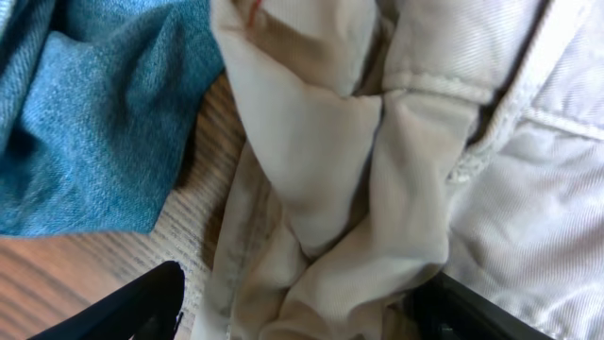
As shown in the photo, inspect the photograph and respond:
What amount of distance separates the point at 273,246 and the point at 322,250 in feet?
0.048

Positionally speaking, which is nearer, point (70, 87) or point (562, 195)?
point (70, 87)

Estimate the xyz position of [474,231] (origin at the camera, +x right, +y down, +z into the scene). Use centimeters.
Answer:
(5.4, 1.9, 9.5)

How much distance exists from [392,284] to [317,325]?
0.074ft

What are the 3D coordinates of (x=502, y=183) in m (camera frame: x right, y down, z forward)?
(0.061, 0.004, 0.093)

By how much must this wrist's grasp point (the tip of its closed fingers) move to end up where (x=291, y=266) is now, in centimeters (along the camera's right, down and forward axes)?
(-0.2, -0.6, -0.8)

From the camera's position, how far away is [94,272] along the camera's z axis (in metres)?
0.110

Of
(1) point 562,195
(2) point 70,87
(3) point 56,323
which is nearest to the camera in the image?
(2) point 70,87

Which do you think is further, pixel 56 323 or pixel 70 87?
pixel 56 323

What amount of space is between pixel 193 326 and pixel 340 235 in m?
0.070

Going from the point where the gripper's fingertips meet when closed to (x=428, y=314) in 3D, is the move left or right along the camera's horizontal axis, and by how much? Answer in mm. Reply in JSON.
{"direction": "right", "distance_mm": 37}

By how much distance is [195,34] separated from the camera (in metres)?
0.085

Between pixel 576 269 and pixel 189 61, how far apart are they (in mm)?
132

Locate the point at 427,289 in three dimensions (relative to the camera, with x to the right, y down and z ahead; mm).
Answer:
(36, 34, 88)

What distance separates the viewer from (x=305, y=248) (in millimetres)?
86

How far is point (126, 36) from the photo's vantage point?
0.252 feet

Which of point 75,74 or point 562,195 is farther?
point 562,195

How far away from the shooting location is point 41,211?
0.255 ft

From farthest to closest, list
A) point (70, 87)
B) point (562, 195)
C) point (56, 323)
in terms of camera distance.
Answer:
point (56, 323) > point (562, 195) > point (70, 87)

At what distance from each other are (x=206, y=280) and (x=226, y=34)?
0.269 feet

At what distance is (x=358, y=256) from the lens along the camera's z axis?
0.078 m

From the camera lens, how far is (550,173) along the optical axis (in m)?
0.092

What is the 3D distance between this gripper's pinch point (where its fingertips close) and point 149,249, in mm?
56

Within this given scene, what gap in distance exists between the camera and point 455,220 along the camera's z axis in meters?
0.097

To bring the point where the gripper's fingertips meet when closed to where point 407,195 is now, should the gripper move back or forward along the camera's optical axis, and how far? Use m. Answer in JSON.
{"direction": "back", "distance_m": 0.021}

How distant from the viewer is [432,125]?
0.077 meters

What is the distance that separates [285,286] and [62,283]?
0.284 ft
